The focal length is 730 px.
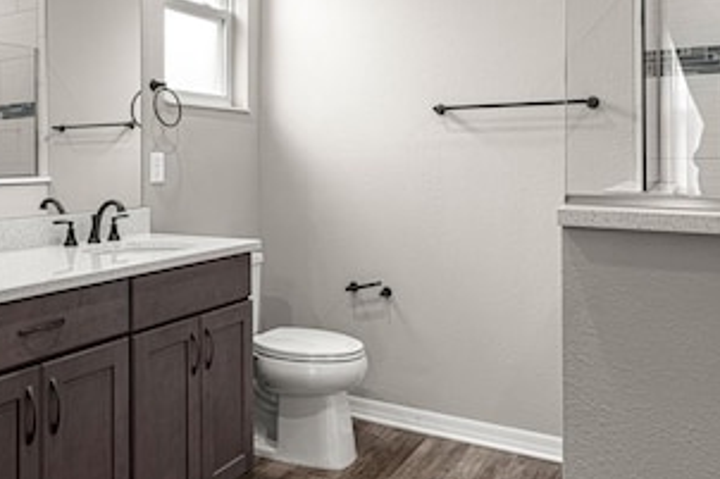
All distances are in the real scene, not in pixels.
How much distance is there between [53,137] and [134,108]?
398 millimetres

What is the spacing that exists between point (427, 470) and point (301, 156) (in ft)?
4.71

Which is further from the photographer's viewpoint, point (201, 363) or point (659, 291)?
point (201, 363)

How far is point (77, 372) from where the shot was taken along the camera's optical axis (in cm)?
181

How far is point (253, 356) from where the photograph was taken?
2.77 m

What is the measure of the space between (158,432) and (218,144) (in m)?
1.44

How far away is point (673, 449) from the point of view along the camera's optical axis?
1.33 metres

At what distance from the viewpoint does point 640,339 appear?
1.34 metres

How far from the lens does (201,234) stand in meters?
3.11

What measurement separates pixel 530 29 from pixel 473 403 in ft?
5.01

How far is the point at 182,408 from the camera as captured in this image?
2.22 meters

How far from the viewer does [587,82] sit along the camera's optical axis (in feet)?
5.14

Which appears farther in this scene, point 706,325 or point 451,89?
point 451,89

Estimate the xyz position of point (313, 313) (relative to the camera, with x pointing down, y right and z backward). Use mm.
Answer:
(331, -232, -3456)

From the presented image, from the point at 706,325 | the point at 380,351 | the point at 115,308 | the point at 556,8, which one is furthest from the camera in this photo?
the point at 380,351

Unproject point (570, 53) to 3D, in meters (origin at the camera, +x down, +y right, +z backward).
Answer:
(-0.41, 0.45, -1.62)

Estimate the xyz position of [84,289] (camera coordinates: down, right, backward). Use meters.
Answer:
(0.13, -0.71, -1.83)

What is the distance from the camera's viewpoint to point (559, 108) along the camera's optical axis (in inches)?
113

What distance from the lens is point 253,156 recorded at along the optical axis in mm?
3452

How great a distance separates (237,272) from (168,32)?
1175mm

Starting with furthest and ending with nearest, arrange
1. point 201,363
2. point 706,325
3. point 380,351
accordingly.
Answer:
1. point 380,351
2. point 201,363
3. point 706,325

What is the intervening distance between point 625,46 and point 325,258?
78.0 inches

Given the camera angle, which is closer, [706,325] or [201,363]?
[706,325]
